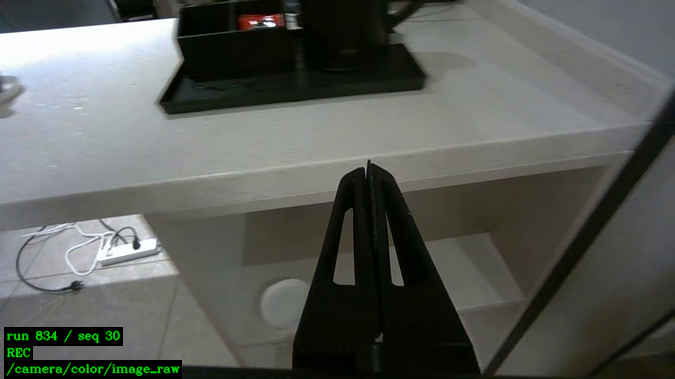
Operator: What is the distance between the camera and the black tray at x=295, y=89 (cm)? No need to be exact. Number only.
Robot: 46
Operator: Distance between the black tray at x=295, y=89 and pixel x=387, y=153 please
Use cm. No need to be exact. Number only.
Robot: 18
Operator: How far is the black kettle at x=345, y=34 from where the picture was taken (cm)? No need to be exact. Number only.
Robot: 46
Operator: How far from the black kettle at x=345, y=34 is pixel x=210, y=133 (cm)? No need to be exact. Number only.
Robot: 23
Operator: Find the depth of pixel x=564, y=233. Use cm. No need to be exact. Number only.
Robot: 52
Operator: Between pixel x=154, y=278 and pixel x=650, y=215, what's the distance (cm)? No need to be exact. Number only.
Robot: 137
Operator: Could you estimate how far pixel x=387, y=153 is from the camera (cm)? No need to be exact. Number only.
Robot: 35
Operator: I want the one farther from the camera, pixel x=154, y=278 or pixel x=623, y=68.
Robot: pixel x=154, y=278
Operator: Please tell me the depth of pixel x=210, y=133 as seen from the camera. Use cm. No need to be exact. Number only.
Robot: 40
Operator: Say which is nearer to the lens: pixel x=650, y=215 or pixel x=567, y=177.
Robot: pixel x=650, y=215
